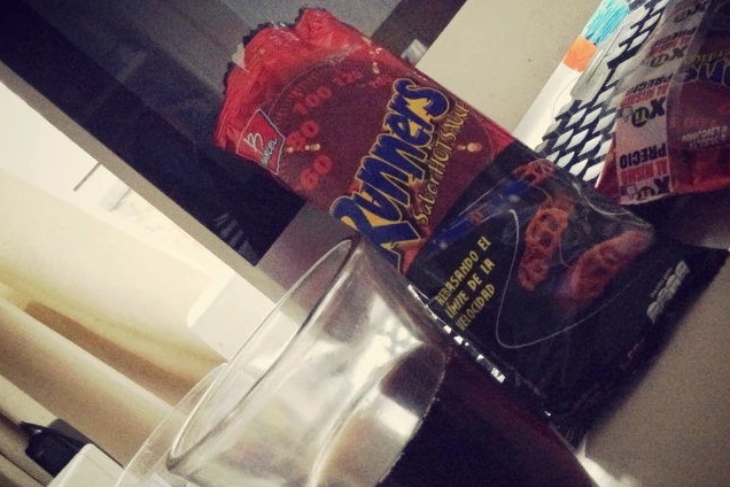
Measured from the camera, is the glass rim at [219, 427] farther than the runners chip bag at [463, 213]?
No.
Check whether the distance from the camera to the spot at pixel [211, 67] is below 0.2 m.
No.
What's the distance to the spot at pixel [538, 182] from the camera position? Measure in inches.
Roughly 9.9 in.
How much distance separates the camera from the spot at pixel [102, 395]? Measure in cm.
Roughly 46.8 cm.
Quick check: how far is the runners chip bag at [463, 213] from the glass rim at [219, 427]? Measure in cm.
Roughly 10.9 cm.
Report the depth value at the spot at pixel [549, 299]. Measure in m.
Roughly 0.239 m.
